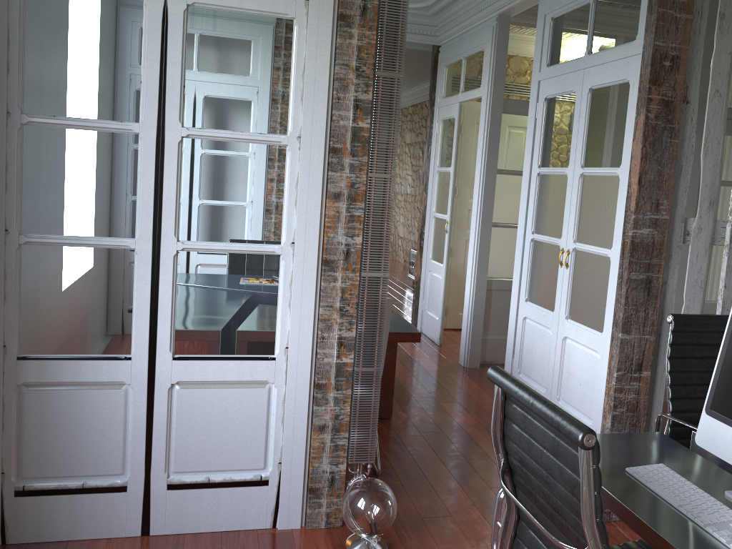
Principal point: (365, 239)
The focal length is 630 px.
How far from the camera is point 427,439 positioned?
11.9ft

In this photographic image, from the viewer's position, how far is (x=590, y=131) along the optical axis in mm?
3575

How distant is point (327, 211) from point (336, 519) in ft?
4.26

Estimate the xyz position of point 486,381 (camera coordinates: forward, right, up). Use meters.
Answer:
(4.81, 0.91, -1.08)

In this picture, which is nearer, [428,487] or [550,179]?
[428,487]

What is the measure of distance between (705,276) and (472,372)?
2411 mm

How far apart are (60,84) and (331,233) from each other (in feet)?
3.69

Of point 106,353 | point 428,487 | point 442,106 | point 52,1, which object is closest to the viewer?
point 52,1

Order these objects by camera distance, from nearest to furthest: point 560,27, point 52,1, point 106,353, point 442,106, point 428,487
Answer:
point 52,1 → point 106,353 → point 428,487 → point 560,27 → point 442,106

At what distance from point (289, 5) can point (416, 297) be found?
4413mm

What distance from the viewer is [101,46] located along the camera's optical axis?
7.52 feet

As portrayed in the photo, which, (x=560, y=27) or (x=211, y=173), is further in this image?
(x=560, y=27)

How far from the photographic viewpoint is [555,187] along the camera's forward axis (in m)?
3.92

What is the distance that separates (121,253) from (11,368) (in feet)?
1.88

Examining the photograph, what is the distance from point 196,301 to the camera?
97.2 inches

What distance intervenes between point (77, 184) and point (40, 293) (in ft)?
1.40

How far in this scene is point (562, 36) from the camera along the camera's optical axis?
3.93m

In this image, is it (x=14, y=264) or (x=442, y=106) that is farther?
(x=442, y=106)

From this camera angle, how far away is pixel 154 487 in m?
2.50

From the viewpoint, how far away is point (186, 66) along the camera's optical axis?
7.76 ft

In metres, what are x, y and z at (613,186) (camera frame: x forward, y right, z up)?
(3.35, 1.31, 0.28)

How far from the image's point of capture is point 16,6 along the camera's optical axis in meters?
2.20

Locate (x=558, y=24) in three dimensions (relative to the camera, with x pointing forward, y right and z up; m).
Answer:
(3.97, 1.21, 1.35)
